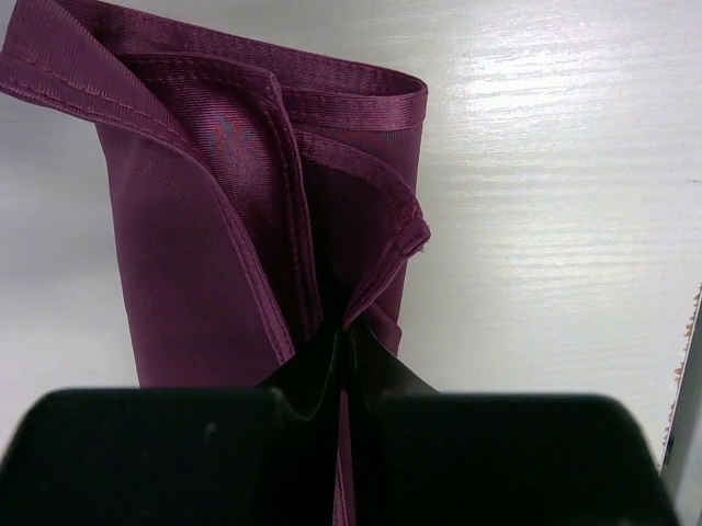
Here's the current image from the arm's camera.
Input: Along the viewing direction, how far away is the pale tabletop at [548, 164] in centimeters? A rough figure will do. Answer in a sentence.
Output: That's 13 centimeters.
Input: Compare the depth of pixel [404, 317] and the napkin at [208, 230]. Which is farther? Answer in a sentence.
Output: Pixel [404, 317] sits farther back.
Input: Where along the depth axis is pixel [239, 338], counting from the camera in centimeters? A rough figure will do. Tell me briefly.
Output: Around 14 centimeters.
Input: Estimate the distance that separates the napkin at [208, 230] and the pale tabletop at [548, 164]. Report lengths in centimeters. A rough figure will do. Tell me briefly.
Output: Straight line: 10 centimeters.
